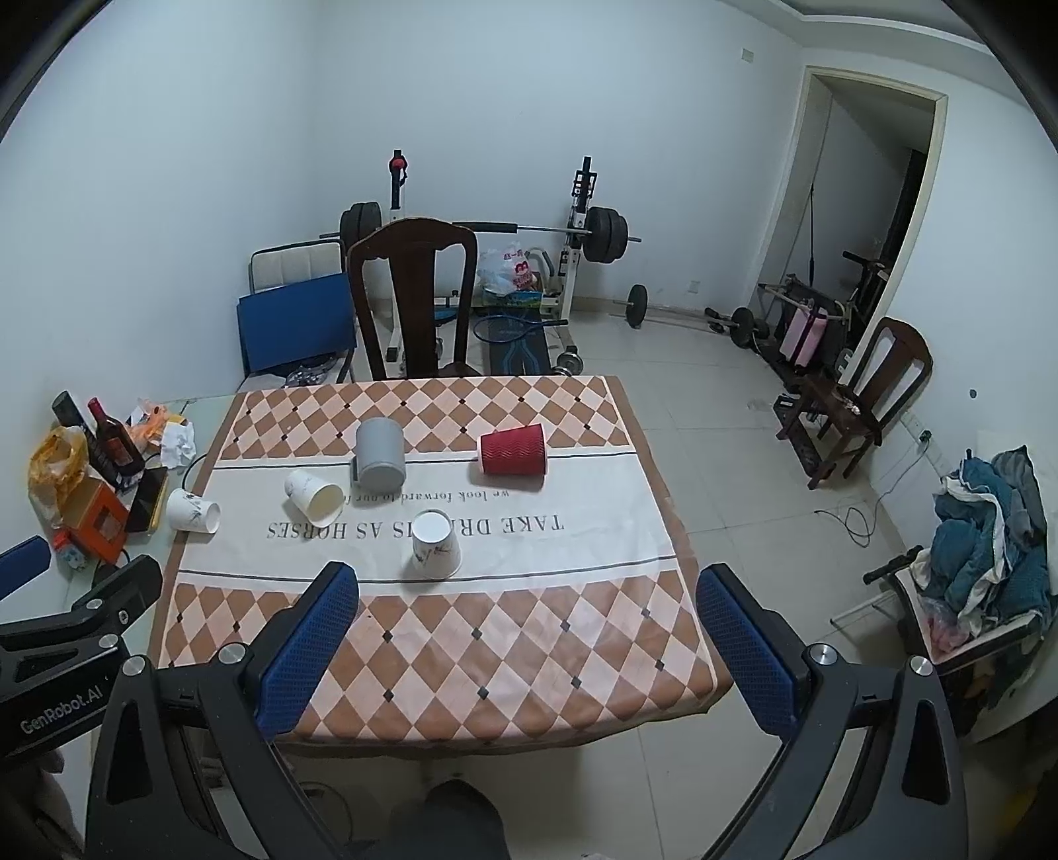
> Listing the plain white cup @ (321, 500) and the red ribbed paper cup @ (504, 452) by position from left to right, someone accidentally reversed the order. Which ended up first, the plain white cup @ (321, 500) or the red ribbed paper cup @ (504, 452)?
The red ribbed paper cup
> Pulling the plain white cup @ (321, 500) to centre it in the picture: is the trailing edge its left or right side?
Left
